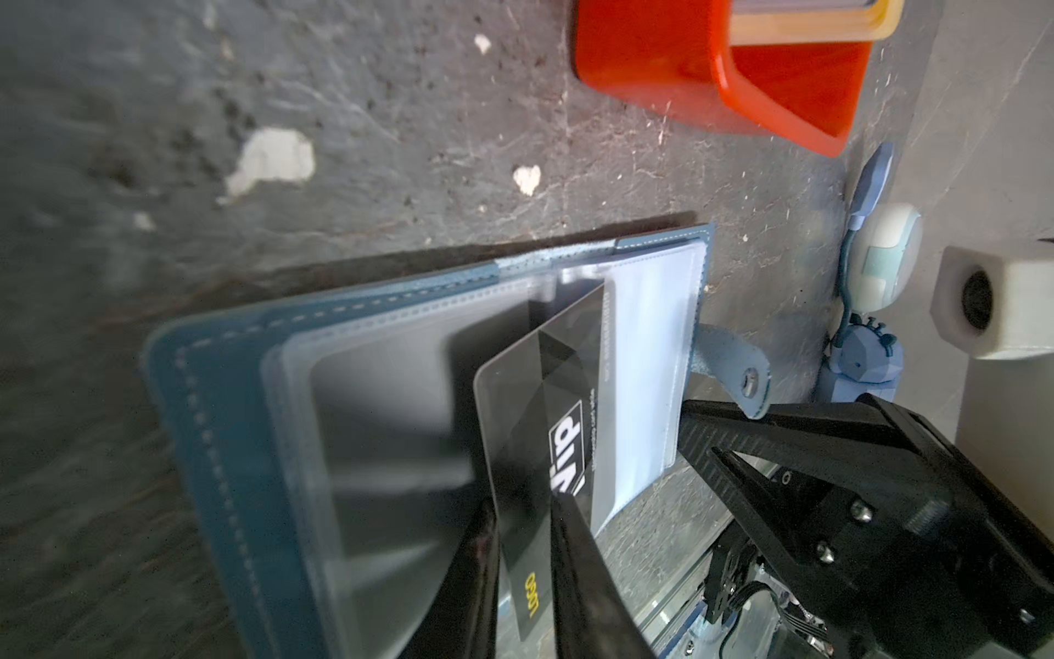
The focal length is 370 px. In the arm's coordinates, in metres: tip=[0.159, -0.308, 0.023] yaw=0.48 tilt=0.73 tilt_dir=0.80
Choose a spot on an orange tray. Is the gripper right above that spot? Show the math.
Orange tray: at (656, 56)
Going straight down, the gripper lands at: (523, 525)
Error right in the picture ≈ 0.019 m
Error up in the picture ≈ 0.099 m
Picture right, in the arm's axes = (cos(yaw), sin(yaw)) = (cos(0.48), sin(0.48)) = (0.887, 0.462)
Picture up, in the arm's axes = (-sin(yaw), cos(yaw)) = (-0.462, 0.887)
Move = error right * picture right + error up * picture up = 0.019 * (0.887, 0.462) + 0.099 * (-0.462, 0.887) = (-0.029, 0.097) m
Goal = tip + move = (0.159, -0.308) + (-0.029, 0.097) = (0.130, -0.211) m
Distance to move = sqrt((-0.029)^2 + 0.097^2) = 0.101 m
Lined up (within 0.02 m)? 0.101 >= 0.02, so no
